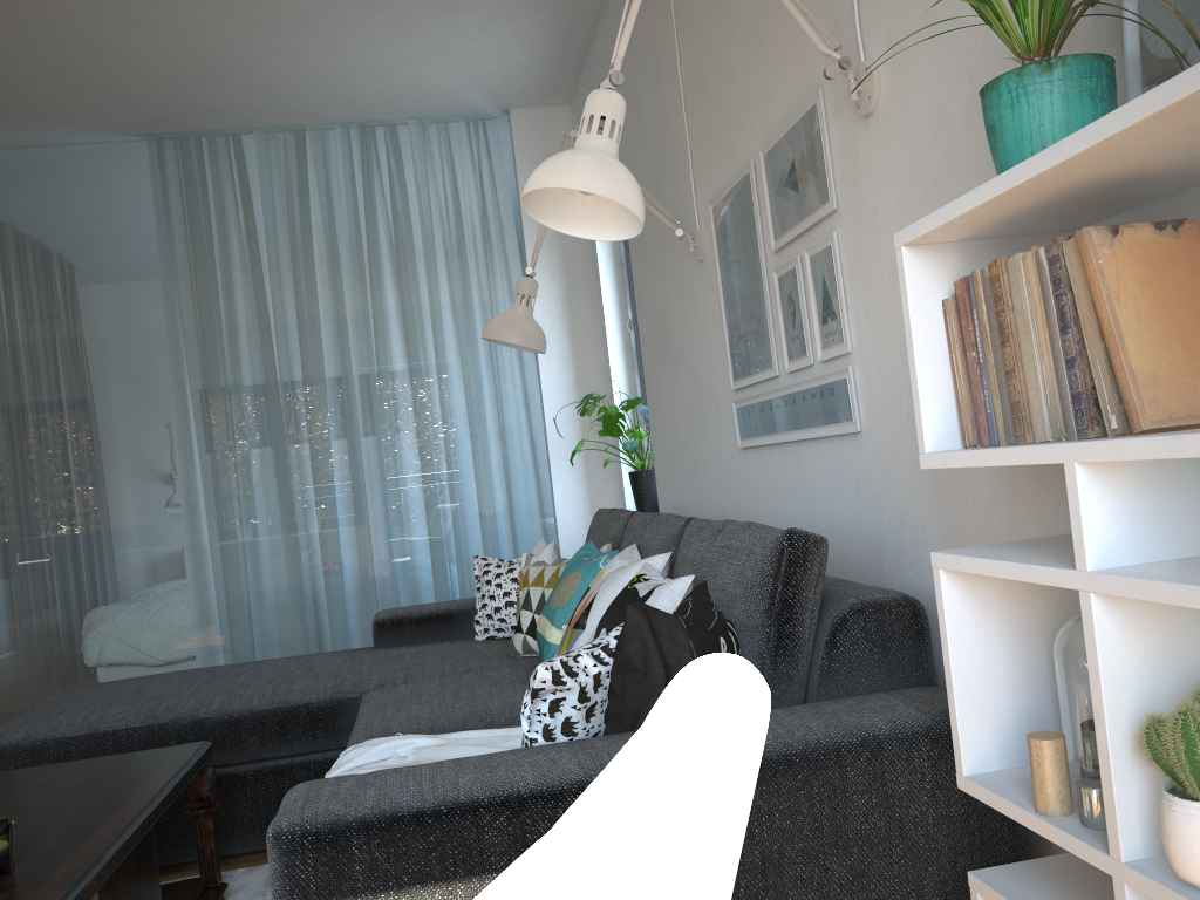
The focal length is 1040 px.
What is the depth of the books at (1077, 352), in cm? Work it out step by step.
Opposite edges: (1046, 244), (1093, 437)
True size ≈ 20.3 cm
Size in pixels = √((1093 − 1046)² + (437 − 244)²) = 199 px
Depth = focal length × true size ÷ size in pixels = 1040 × 20.3 ÷ 199 = 106.1 cm
